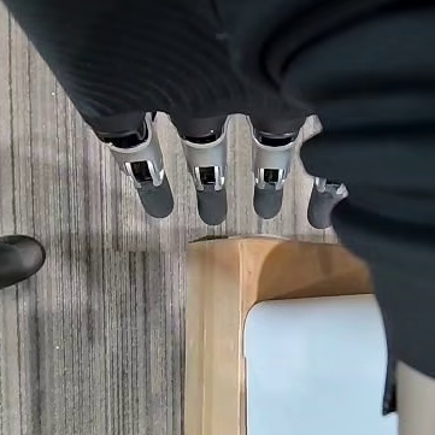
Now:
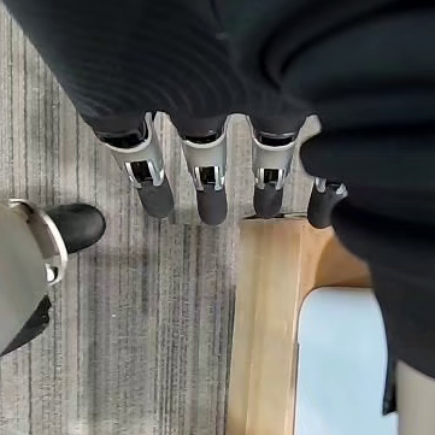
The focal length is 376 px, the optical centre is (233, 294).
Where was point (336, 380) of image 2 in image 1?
[279, 391]
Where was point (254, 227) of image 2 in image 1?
[198, 249]
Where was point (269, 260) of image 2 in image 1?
[213, 281]
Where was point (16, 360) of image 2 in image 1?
out of view
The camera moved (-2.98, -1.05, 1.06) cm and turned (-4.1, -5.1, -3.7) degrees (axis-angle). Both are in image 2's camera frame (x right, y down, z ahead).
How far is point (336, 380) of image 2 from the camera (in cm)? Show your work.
Match in image 1: (279, 391)
Lens distortion: small
With the camera's turn undone = (279, 391) rotated by (4.1, 5.1, 3.7) degrees = (307, 368)
Shift in x = 307 - 336 = -29 px
Pixels from centre = 307 - 233 = 74 px
Depth = (focal length · move right - pixels from centre · move ahead) / shift = (376 · (-2.98) - 74 · 1.06) / (-29) = (-1120.48 - 78.44) / (-29) = -1198.92 / (-29) = 41.3 cm
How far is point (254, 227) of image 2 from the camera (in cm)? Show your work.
Match in image 1: (198, 249)
Lens distortion: small
With the camera's turn undone = (198, 249) rotated by (4.1, 5.1, 3.7) degrees = (235, 221)
Shift in x = 235 - 254 = -19 px
Pixels from centre = 235 - 233 = 2 px
Depth = (focal length · move right - pixels from centre · move ahead) / shift = (376 · (-2.98) - 2 · 1.06) / (-19) = (-1120.48 - 2.12) / (-19) = -1122.6 / (-19) = 59.1 cm
